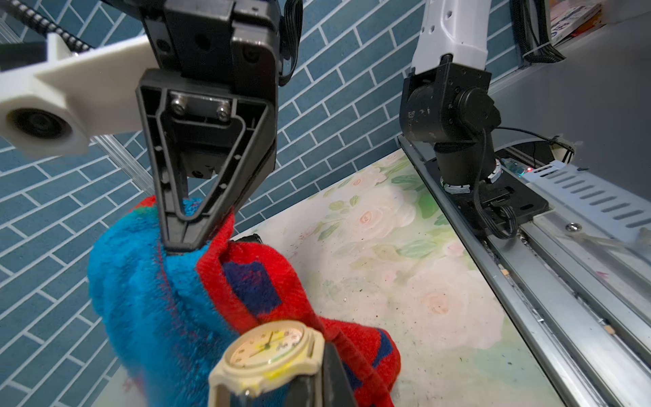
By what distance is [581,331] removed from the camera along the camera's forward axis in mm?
160

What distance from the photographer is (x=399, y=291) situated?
0.845 ft

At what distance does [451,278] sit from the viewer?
237 millimetres

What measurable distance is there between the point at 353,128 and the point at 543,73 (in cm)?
36.6

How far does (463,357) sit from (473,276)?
0.076 metres

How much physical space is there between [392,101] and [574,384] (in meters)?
0.536

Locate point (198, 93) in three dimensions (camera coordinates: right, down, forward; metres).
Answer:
(-0.054, -0.053, 0.103)

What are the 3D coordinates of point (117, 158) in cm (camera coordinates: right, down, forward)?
(-58.6, -16.6, 66.6)

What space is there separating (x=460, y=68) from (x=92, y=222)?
81.3 centimetres

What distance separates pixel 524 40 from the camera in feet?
1.470

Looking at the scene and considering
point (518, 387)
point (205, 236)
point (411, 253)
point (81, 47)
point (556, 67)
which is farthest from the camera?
point (556, 67)

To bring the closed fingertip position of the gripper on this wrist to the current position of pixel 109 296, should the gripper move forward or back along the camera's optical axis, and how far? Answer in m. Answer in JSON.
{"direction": "back", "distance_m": 0.018}

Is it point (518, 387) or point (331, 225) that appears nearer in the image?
point (518, 387)

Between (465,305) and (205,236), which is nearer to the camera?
(205,236)

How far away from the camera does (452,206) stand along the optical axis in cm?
30.3

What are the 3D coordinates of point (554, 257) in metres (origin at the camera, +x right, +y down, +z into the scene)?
(0.210, 0.032, 0.202)

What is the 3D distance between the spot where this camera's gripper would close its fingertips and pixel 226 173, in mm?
79

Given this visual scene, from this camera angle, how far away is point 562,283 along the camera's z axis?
19.3cm

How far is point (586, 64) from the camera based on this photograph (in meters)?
0.375

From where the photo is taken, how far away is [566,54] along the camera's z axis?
0.421 m

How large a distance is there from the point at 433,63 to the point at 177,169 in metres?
0.270

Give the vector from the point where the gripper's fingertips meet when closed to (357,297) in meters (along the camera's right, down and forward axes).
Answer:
(0.048, 0.041, 0.186)

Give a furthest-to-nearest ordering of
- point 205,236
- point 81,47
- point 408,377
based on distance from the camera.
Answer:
point 408,377
point 81,47
point 205,236

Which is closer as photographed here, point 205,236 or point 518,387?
point 205,236

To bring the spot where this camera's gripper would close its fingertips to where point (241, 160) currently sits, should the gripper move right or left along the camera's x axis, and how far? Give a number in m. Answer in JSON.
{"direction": "left", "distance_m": 0.033}

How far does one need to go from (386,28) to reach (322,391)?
602 mm

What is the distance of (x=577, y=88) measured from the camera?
0.344 meters
